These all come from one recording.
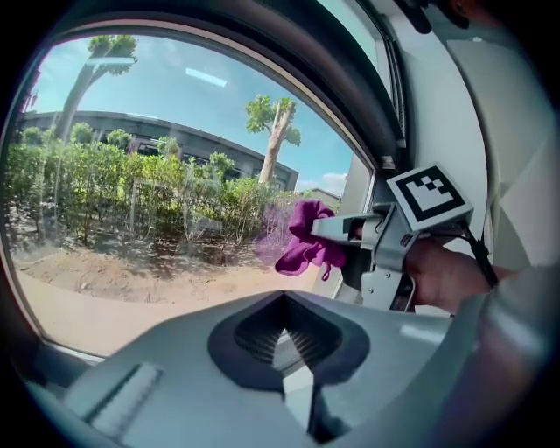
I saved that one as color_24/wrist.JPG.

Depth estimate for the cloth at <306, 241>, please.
0.205 meters
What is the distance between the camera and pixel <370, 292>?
0.115 meters
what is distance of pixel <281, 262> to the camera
0.221 meters
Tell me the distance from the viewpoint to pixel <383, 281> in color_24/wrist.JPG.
0.107 meters
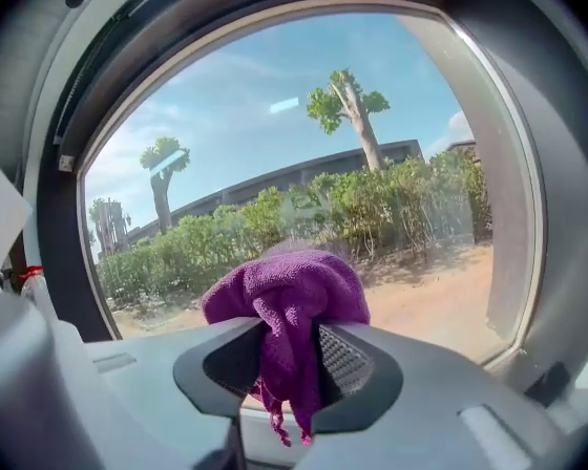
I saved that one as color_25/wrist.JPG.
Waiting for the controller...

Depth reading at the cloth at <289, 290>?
0.091 meters
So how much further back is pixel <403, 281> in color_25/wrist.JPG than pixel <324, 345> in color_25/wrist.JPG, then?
0.695 meters
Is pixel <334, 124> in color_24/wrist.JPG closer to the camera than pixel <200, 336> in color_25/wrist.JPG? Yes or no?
no
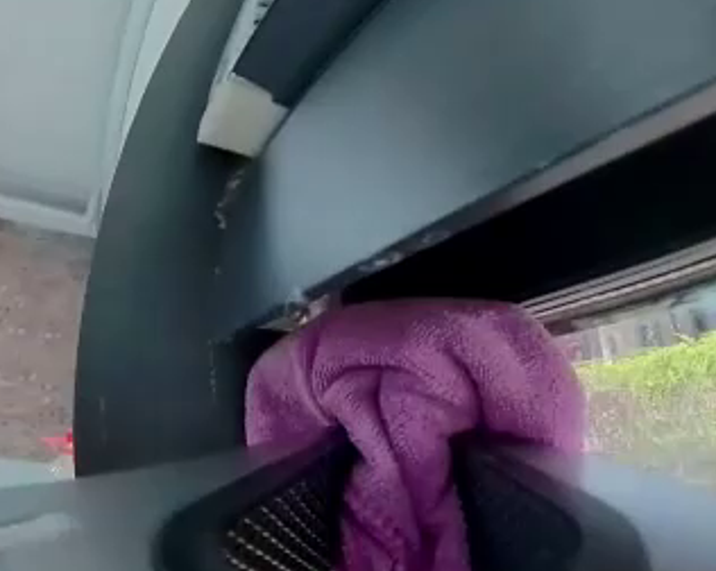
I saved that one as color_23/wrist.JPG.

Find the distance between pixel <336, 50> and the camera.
0.100 meters
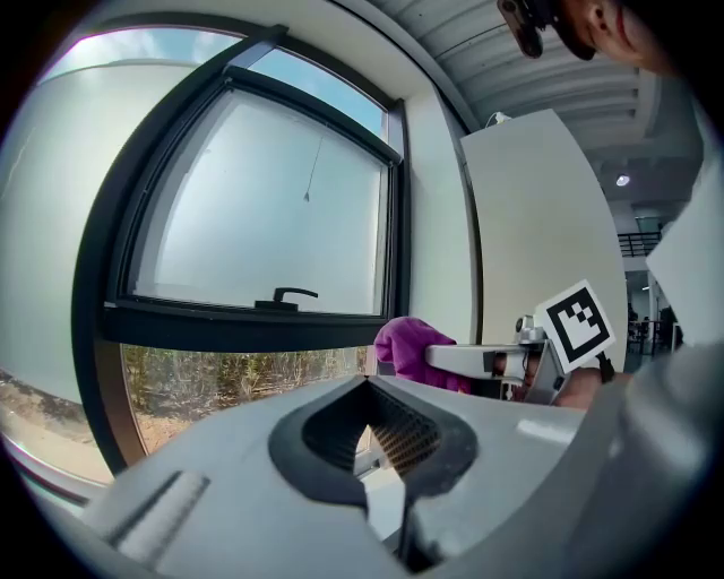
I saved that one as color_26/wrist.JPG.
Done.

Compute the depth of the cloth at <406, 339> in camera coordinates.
0.190 meters
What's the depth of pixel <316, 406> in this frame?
0.069 meters
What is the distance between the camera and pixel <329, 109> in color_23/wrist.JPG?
0.092 meters
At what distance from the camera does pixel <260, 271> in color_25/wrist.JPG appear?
0.099 meters
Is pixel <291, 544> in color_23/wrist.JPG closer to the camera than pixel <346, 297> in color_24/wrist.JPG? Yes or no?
yes
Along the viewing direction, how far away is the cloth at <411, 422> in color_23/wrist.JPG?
0.086 meters
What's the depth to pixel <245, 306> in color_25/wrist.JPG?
0.098 meters
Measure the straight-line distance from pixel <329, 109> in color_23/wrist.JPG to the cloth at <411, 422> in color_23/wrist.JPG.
0.090 meters
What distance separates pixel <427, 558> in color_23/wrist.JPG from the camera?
0.083 meters
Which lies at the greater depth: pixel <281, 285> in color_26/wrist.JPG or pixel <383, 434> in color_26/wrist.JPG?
pixel <281, 285> in color_26/wrist.JPG
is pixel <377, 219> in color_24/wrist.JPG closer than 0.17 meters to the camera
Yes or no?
yes
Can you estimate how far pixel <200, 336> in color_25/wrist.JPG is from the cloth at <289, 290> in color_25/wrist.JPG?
0.053 meters
